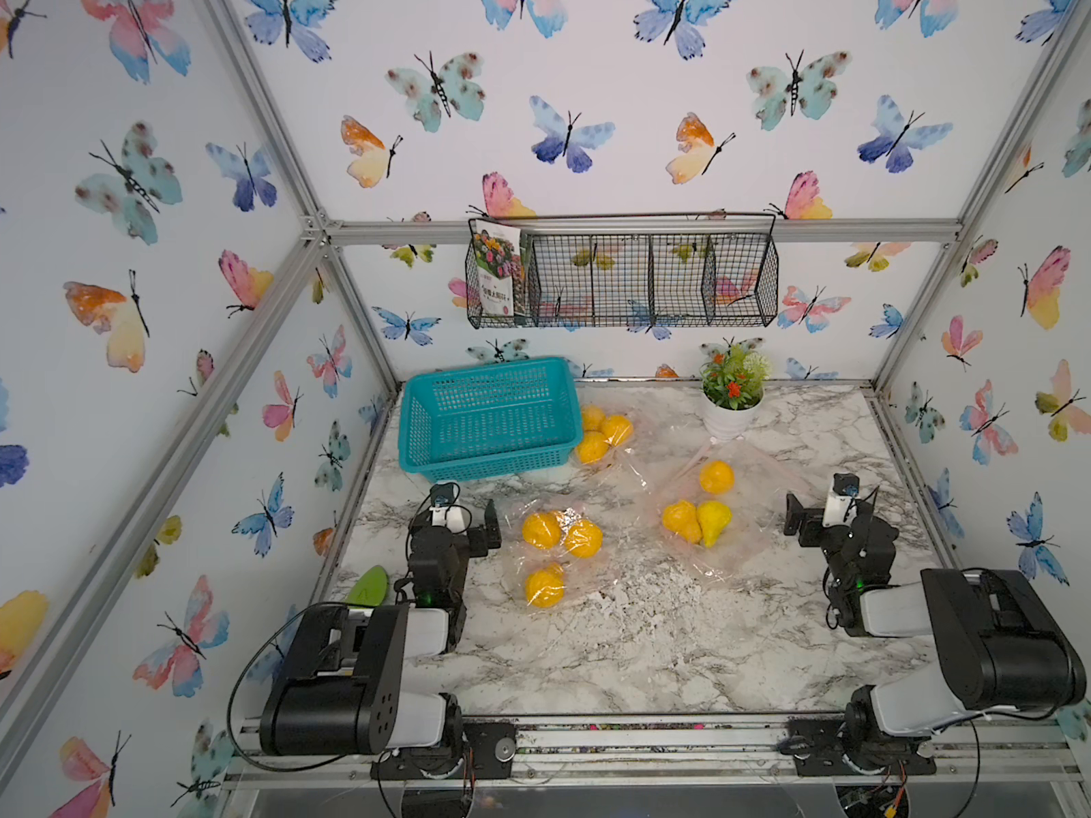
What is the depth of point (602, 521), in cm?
100.3
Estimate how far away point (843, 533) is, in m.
0.810
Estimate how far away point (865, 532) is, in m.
0.719
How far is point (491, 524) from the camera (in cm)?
84.1
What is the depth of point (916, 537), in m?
0.978
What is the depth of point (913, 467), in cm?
114.2
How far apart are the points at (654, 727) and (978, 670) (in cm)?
48.3
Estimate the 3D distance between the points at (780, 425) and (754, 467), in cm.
14.5
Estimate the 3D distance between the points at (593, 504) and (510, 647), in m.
0.304
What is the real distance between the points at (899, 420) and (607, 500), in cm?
72.9
